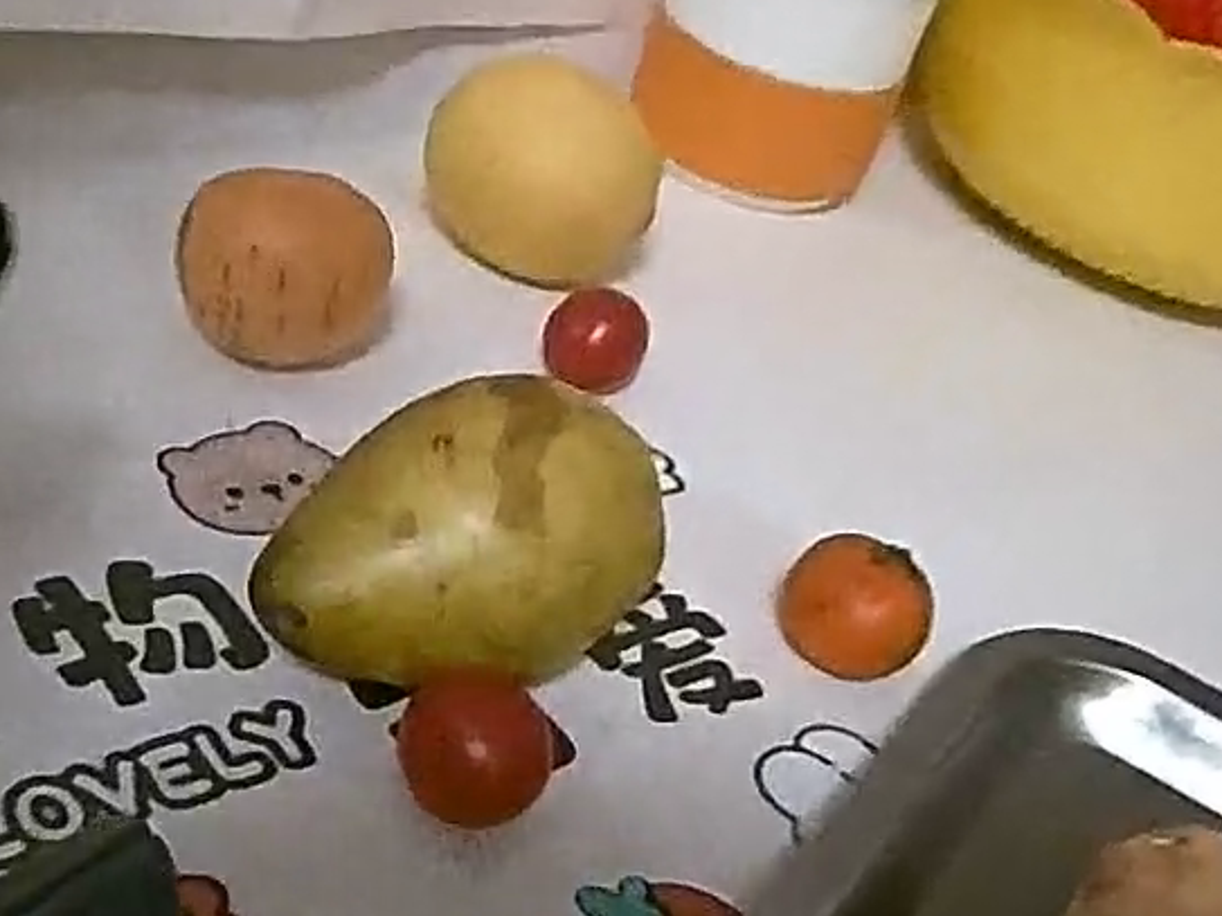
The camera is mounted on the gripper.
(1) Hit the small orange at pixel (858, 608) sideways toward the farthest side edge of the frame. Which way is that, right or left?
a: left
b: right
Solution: a
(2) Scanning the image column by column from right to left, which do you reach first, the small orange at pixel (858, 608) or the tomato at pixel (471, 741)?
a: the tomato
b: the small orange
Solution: b
